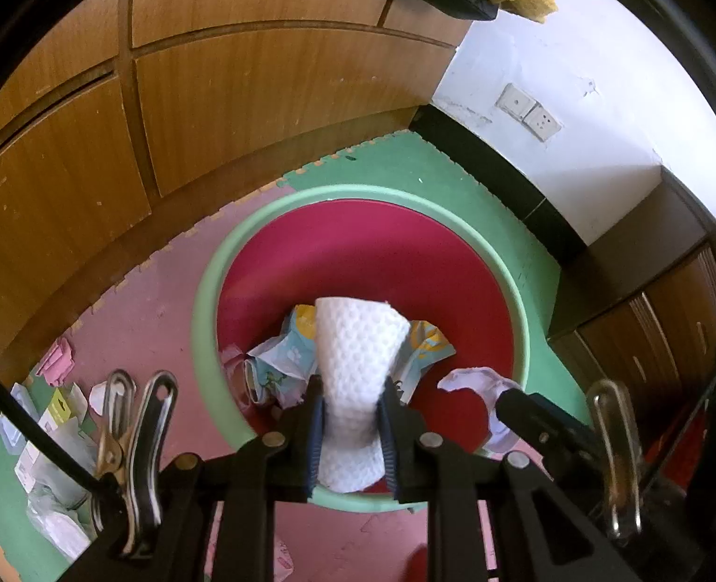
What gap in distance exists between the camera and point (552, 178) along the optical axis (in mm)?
655

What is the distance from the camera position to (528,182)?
721 millimetres

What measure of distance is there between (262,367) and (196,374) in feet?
0.52

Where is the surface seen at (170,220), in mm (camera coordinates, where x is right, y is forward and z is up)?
(-306, 390, 121)

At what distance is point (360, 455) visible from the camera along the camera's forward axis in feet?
0.37

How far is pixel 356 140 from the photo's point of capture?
0.69 m

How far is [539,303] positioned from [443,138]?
1.913 ft

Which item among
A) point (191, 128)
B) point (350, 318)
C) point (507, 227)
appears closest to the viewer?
point (350, 318)

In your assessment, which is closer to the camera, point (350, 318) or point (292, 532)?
point (350, 318)

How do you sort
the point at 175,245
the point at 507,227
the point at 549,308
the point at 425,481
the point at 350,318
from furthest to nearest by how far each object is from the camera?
the point at 507,227 > the point at 549,308 > the point at 175,245 > the point at 350,318 > the point at 425,481

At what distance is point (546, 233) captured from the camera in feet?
2.51

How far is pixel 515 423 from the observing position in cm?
11.6

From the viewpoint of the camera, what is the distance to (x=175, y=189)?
0.33m

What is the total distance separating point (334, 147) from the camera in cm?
63.9

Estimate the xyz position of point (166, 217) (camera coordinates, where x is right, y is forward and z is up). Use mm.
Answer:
(-304, 378, 124)

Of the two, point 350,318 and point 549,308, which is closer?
point 350,318

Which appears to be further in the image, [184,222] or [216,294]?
[184,222]

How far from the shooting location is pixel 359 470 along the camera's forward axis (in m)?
0.11

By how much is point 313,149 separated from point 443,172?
40.5cm

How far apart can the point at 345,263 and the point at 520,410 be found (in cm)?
23.2

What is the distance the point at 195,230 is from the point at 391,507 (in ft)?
1.66

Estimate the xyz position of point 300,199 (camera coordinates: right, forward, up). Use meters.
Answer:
(-0.044, 0.209, 0.070)

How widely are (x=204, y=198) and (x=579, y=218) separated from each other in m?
0.96
